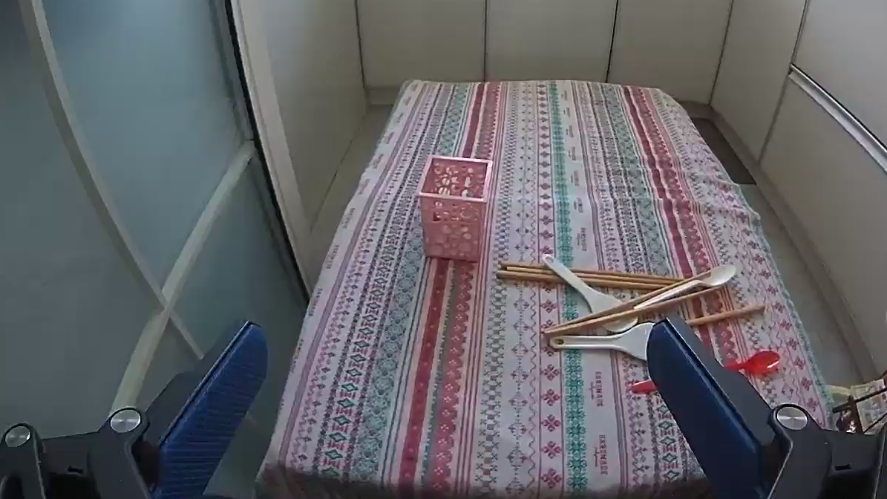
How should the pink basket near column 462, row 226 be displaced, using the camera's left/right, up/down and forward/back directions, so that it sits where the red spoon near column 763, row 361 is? 0.338 metres to the right; 0.151 metres down; 0.107 metres back.
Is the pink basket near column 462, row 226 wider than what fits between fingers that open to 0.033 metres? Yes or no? Yes.
